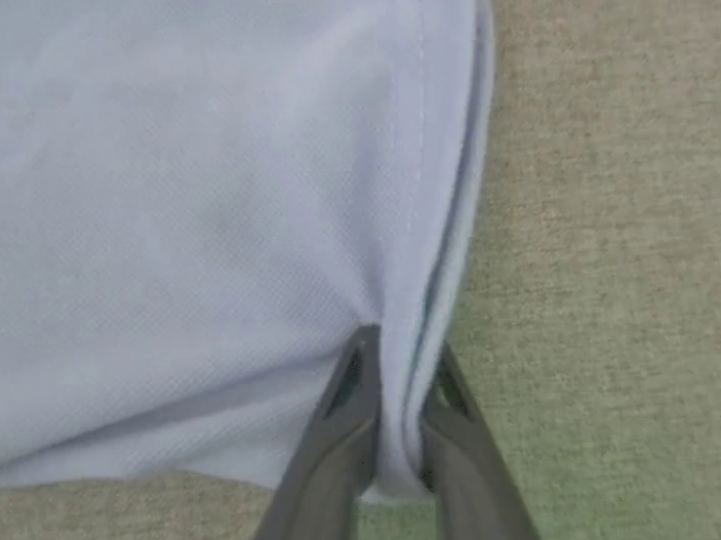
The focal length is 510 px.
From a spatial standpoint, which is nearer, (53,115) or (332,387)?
(332,387)

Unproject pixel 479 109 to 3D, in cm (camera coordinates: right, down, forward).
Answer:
(2.4, -3.2, 9.9)

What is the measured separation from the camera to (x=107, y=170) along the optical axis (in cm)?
10.3

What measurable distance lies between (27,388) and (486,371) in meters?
0.086

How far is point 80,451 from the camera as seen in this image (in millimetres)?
97

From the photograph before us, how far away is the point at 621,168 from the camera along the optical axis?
0.332 feet

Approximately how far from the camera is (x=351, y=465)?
0.070 metres

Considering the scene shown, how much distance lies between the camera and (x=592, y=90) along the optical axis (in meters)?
0.105

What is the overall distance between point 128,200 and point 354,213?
0.145 feet

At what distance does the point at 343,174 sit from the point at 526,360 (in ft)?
0.167

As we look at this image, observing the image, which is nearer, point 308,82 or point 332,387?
point 332,387

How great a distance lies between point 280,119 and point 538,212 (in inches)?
2.17

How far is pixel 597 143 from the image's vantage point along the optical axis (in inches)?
4.03

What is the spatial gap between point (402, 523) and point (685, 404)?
0.060 metres

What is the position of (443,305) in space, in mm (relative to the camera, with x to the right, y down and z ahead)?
(15, 7, 91)

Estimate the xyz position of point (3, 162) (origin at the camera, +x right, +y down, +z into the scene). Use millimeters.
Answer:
(-71, -21, 104)

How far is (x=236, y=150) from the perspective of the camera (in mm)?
102

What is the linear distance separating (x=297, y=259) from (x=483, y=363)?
41 millimetres

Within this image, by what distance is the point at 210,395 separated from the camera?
0.097 metres

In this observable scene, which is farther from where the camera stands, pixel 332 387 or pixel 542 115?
pixel 542 115

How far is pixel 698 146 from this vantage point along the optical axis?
0.102 m
